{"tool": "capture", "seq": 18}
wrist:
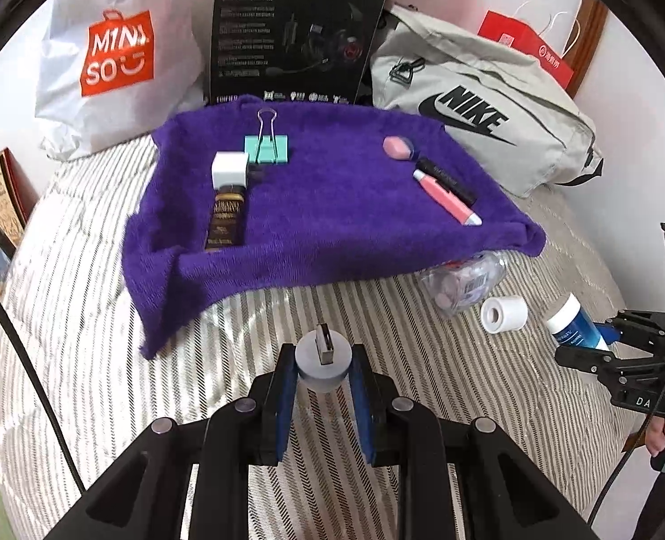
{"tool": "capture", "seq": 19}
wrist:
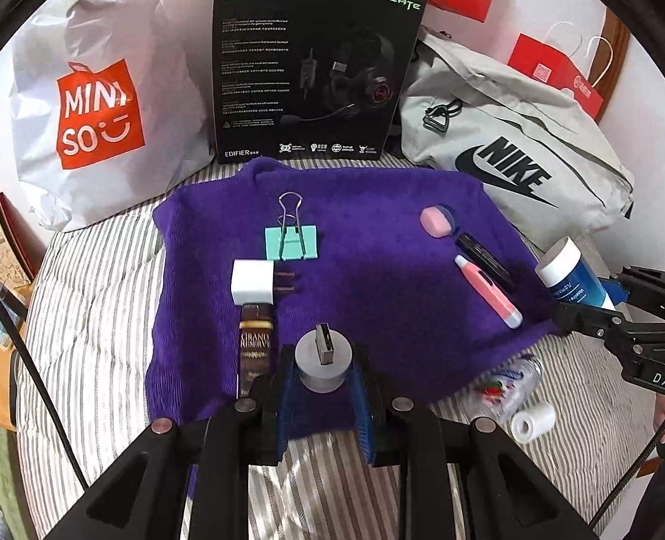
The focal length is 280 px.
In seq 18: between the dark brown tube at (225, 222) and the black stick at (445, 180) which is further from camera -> The black stick
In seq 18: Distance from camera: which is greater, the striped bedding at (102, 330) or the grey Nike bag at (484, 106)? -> The grey Nike bag
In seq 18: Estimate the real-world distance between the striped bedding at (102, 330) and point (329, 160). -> Around 252 mm
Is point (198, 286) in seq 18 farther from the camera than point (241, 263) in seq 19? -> No
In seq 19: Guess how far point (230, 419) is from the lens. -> Around 67 mm
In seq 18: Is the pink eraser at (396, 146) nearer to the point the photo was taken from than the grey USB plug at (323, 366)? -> No
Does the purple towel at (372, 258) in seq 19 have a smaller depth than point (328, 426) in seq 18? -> No
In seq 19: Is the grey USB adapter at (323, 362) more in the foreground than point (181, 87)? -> Yes
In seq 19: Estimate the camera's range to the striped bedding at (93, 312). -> Around 168 mm
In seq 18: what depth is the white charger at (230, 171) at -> Around 199 mm
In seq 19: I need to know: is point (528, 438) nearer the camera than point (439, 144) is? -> Yes
